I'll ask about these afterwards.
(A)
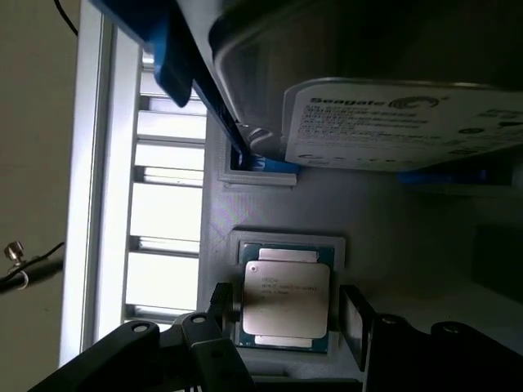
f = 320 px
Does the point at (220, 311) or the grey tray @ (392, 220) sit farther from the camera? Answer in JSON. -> {"result": "grey tray @ (392, 220)"}
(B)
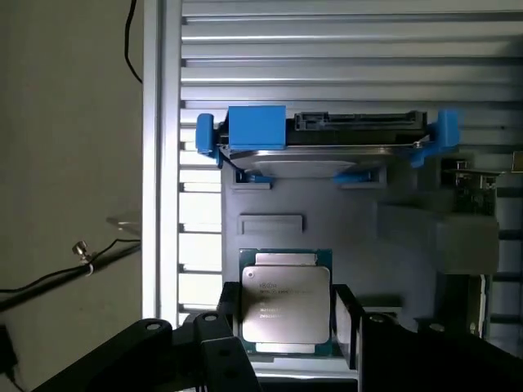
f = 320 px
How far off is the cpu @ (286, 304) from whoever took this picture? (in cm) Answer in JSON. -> {"result_cm": 14.2}
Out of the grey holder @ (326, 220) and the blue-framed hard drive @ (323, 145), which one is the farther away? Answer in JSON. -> {"result": "grey holder"}
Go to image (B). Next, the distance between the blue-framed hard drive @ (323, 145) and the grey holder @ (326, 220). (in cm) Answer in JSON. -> {"result_cm": 15.5}
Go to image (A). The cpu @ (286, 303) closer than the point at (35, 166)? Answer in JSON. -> {"result": true}
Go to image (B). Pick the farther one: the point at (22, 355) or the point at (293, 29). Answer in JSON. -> {"result": "point at (22, 355)"}
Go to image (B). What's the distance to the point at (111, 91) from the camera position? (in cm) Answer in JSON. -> {"result_cm": 117.0}
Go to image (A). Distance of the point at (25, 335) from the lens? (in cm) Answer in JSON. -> {"result_cm": 105.8}
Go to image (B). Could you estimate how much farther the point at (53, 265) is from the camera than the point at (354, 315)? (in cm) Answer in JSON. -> {"result_cm": 108.5}
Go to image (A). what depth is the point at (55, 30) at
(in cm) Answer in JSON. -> {"result_cm": 104.0}
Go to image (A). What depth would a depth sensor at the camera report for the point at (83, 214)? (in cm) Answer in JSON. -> {"result_cm": 18.0}
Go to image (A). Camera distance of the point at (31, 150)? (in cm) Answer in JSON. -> {"result_cm": 104.8}
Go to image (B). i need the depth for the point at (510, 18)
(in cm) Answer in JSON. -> {"result_cm": 28.2}
